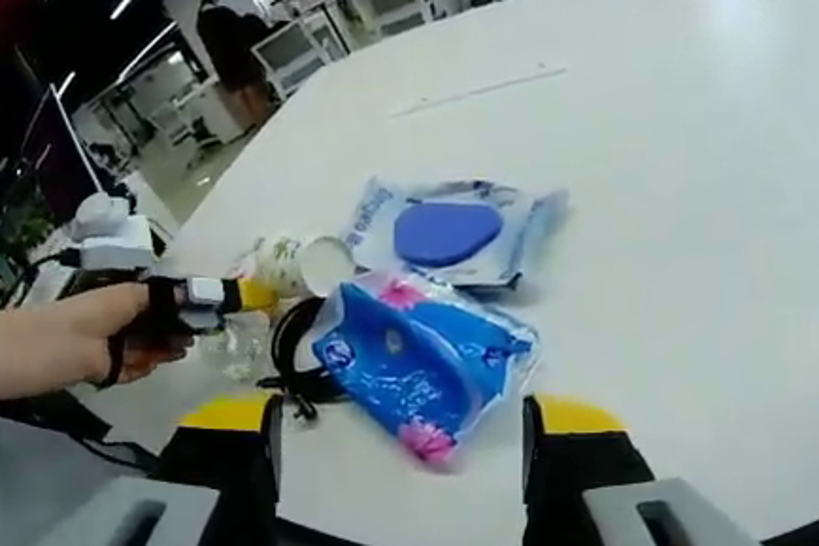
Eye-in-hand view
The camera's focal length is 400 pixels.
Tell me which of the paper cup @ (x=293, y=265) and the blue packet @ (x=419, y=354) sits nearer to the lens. The nearer one is the blue packet.
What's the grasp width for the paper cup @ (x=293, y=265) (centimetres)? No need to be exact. 5cm
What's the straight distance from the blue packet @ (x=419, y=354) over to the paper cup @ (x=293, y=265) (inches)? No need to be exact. It comes to 5in.
